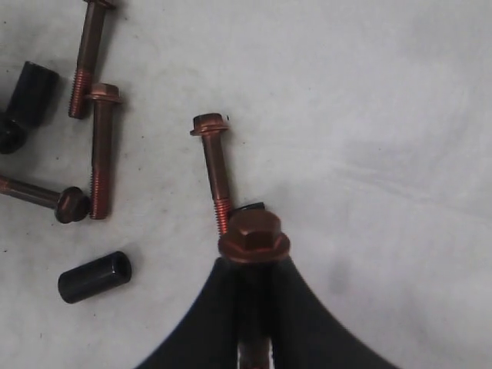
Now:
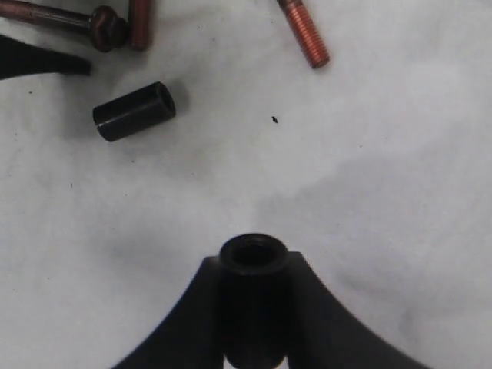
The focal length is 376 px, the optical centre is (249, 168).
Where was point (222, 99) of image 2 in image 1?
[172, 261]
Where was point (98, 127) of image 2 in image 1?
[61, 294]
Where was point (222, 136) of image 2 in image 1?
[173, 293]
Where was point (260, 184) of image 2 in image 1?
hidden
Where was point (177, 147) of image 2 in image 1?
[133, 302]
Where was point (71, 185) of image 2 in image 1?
[41, 335]
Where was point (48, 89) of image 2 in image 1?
[19, 249]
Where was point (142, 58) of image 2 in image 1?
[102, 224]
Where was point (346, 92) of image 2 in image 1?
hidden
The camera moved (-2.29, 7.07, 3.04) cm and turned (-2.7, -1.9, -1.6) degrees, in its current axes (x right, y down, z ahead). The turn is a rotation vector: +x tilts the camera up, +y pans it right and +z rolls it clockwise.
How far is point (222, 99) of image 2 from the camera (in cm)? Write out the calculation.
Same point in image 1: (172, 261)
Lens distortion: small
With the camera's turn undone = (172, 261) rotated by (2.7, 1.9, 1.6) degrees = (183, 240)
Shift in y = 240 - 99 = 141 px
Pixels from centre = 240 - 168 = 72 px
Depth = (focal length * move down - pixels from centre * move ahead) / shift = (376 * 7.07 - 72 * 3.04) / 141 = (2658.32 - 218.88) / 141 = 2439.44 / 141 = 17.3 cm
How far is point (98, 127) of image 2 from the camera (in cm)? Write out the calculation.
Same point in image 1: (61, 294)
Lens distortion: small
With the camera's turn undone = (61, 294) rotated by (2.7, 1.9, 1.6) degrees = (76, 268)
Shift in y = 268 - 127 = 141 px
Pixels from centre = 268 - 168 = 100 px
Depth = (focal length * move down - pixels from centre * move ahead) / shift = (376 * 7.07 - 100 * 3.04) / 141 = (2658.32 - 304) / 141 = 2354.32 / 141 = 16.7 cm
